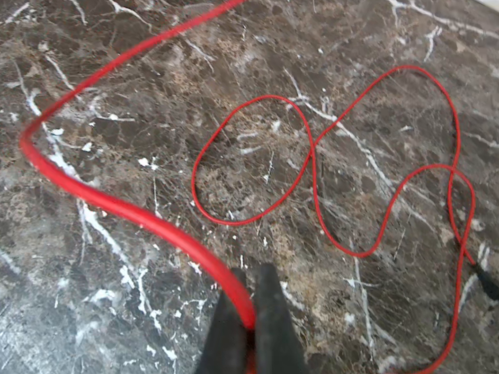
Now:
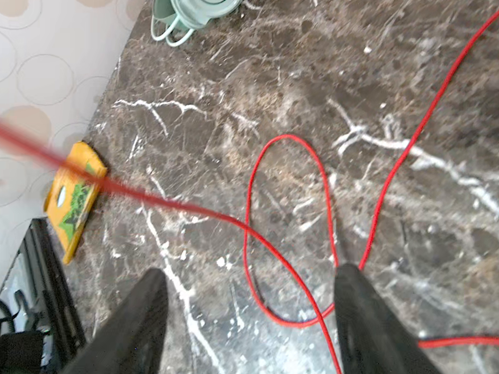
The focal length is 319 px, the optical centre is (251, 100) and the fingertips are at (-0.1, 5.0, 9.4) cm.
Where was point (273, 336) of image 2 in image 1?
[196, 229]
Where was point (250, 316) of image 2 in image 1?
[172, 212]
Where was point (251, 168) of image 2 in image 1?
[199, 92]
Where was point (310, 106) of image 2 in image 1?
[268, 68]
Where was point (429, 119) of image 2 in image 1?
[351, 109]
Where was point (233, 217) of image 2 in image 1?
[169, 127]
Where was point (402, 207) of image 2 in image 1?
[324, 155]
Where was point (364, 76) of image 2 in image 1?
[315, 66]
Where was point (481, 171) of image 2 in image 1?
[372, 147]
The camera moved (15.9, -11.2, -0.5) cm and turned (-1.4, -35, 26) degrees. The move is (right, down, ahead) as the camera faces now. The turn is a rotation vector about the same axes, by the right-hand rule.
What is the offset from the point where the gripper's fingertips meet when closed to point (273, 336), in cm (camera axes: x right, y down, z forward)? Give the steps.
Same point in image 1: (196, 229)
Lens distortion: small
With the camera's turn undone = (196, 229) rotated by (1.4, 35, -26) degrees = (467, 202)
Parallax in x = 467 - 273 = 194 px
Pixels from centre = 467 - 251 = 216 px
Depth = (focal length * move right - pixels from centre * move ahead) / parallax = (319 * 15.9 - 216 * (-0.5)) / 194 = (5072.1 - (-108)) / 194 = 5180.1 / 194 = 26.7 cm
Right of the camera ≈ 1.9 cm
Down from the camera ≈ 18.5 cm
Offset = (right, down, depth) - fingertips = (1.9, 18.5, 26.7) - (-0.1, 5.0, 9.4) = (2.0, 13.5, 17.3) cm
If I closed now, would that point be between the fingertips? no
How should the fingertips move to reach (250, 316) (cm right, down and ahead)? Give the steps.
Same point in image 1: (172, 212)
Lens distortion: small
With the camera's turn undone = (172, 212) rotated by (1.4, 35, -26) degrees = (429, 191)
Parallax in x = 429 - 250 = 179 px
Pixels from centre = 429 - 251 = 178 px
Depth = (focal length * move right - pixels from centre * move ahead) / parallax = (319 * 15.9 - 178 * (-0.5)) / 179 = (5072.1 - (-89)) / 179 = 5161.1 / 179 = 28.8 cm
Right of the camera ≈ -0.1 cm
Down from the camera ≈ 18.3 cm
Offset = (right, down, depth) - fingertips = (-0.1, 18.3, 28.8) - (-0.1, 5.0, 9.4) = (0.0, 13.3, 19.4) cm
If I closed now, would that point be between the fingertips? no
